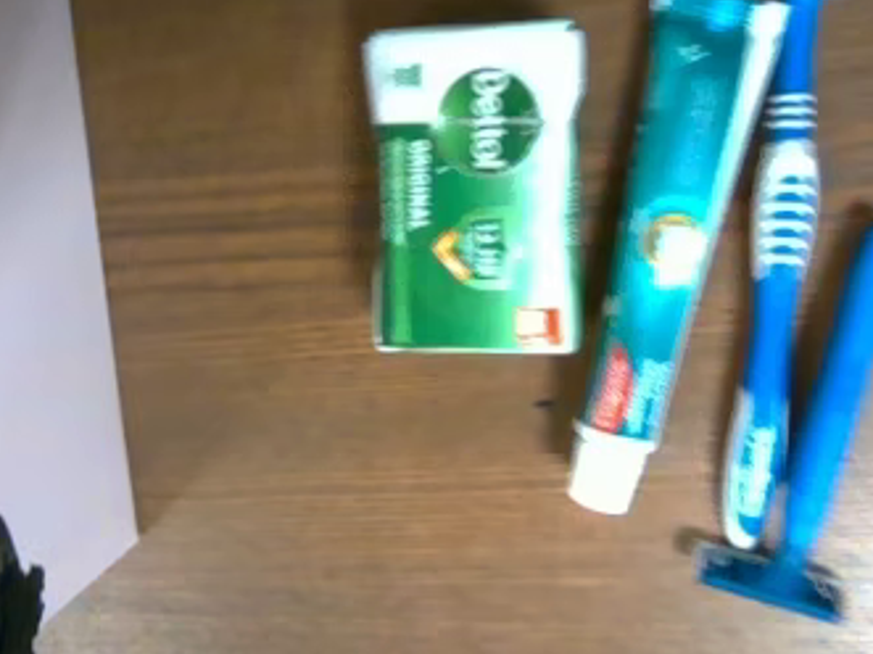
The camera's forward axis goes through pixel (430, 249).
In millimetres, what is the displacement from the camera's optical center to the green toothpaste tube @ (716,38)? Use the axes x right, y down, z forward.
(78, -58, 232)
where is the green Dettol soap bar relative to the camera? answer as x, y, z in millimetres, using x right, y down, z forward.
(12, -43, 224)
